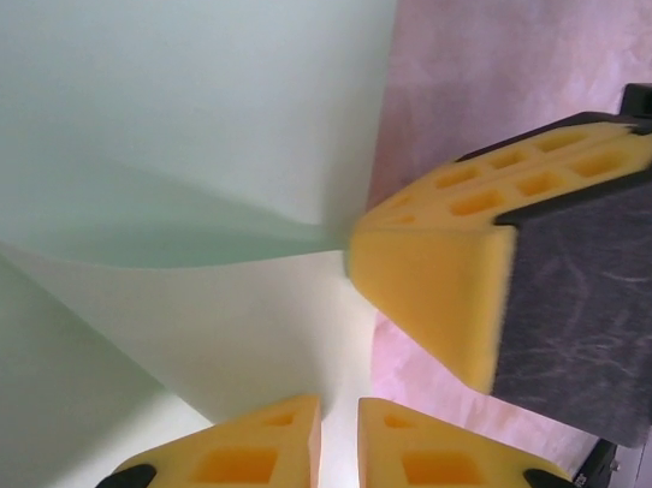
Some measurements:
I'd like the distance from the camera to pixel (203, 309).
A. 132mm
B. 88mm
B
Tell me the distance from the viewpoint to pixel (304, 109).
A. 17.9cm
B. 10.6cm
B
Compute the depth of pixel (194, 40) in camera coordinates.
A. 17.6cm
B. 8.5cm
B
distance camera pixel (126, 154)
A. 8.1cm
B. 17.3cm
A
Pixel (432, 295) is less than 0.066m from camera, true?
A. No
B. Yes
A
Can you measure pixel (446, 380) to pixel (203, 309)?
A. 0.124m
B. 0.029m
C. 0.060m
A
